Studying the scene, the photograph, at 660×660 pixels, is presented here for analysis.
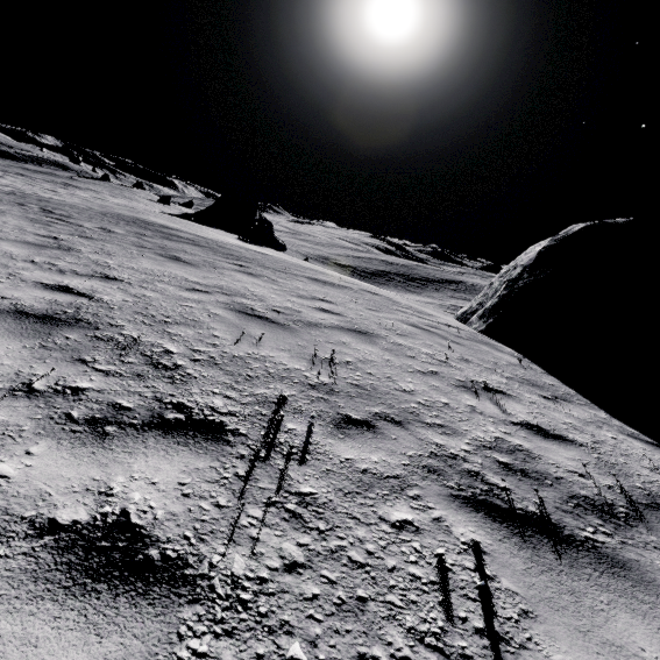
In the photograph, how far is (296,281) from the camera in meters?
9.98

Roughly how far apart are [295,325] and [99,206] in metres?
17.8

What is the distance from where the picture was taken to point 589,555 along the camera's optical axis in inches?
90.3

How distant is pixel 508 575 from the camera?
6.37 feet

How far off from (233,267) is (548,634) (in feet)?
29.8

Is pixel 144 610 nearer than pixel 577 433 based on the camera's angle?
Yes

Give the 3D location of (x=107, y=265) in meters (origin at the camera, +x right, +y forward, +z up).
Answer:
(-3.80, 6.32, 1.09)

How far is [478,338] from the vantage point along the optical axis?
915cm

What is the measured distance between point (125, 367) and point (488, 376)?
16.6ft

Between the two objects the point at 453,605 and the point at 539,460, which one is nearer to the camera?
the point at 453,605

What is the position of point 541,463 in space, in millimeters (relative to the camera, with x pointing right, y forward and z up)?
(1901, 3358, -1205)

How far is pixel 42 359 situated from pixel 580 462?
479 cm

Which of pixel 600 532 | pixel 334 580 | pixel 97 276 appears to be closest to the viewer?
pixel 334 580

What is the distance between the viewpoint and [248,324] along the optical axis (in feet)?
16.5

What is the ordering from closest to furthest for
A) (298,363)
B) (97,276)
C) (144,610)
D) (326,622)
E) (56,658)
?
(56,658) → (144,610) → (326,622) → (298,363) → (97,276)

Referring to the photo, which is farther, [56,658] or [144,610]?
[144,610]

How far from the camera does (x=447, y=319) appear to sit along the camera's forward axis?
11569 mm

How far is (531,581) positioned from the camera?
1.95 m

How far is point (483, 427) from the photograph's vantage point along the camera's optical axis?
3.78m

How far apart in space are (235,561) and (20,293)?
160 inches

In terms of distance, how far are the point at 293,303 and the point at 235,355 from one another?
3288 millimetres

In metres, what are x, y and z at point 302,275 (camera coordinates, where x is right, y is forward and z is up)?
(-0.87, 11.41, 1.67)

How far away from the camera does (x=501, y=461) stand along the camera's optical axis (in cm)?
320
